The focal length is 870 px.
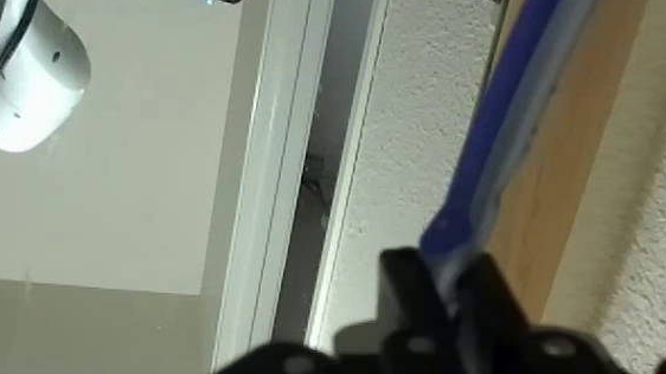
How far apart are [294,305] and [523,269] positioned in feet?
6.742

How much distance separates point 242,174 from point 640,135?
5.695 ft

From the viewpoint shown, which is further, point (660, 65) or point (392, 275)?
point (660, 65)

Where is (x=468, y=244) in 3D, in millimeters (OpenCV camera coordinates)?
(25, 11, 162)

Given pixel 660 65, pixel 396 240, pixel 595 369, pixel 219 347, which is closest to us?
pixel 595 369

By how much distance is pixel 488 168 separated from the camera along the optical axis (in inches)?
6.38

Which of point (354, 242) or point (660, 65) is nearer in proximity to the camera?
point (660, 65)

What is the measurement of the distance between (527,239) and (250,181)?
171.1 centimetres

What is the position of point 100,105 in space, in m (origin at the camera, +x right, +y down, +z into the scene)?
(-0.746, -0.259, 2.752)

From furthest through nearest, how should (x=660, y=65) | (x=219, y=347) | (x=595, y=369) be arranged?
(x=219, y=347) > (x=660, y=65) > (x=595, y=369)

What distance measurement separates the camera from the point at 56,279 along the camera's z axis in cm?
297.2

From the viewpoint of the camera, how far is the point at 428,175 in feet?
2.735

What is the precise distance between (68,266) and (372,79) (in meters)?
2.182

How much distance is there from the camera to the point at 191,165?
2865 mm

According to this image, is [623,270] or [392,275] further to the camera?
[623,270]

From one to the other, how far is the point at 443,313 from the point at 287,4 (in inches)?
75.00

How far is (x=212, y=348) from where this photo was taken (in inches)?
95.35

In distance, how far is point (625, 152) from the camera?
0.474m

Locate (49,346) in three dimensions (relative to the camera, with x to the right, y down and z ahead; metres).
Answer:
(-0.878, 0.494, 2.638)

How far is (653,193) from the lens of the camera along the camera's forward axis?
47.3cm

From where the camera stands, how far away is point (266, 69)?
204.3 centimetres

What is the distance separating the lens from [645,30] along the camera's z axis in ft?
1.462

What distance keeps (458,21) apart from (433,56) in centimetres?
6.1
